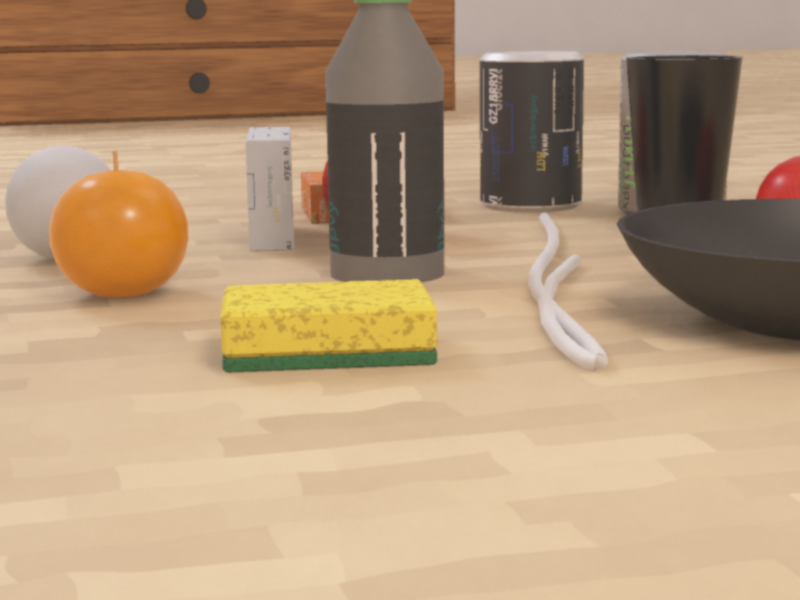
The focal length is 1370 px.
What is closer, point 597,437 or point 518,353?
point 597,437

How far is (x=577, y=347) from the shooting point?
556mm

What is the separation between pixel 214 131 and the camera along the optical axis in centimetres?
164.7

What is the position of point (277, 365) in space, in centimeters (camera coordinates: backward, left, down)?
(-55.0, 4.9, 2.6)

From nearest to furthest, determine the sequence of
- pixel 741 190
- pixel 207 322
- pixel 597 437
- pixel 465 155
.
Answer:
pixel 597 437 → pixel 207 322 → pixel 741 190 → pixel 465 155

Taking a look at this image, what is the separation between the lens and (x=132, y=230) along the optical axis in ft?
2.18

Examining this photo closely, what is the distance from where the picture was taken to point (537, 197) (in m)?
0.96

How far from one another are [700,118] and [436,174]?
166 millimetres

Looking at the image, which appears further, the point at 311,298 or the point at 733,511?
the point at 311,298

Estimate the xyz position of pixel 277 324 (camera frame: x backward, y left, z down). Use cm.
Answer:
(-54.7, 4.9, 1.0)

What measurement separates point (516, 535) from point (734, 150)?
104.4 cm

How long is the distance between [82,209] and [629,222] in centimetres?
26.4

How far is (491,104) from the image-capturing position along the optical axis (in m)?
0.96

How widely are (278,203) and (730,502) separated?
0.47 meters

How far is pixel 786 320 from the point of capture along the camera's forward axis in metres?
0.56

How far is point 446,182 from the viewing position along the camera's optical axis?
1.14 m

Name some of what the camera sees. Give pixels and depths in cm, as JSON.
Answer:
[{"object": "can", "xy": [531, 130], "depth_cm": 94.9}, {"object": "box", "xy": [269, 189], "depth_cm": 81.8}]

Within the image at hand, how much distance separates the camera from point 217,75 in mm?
1810
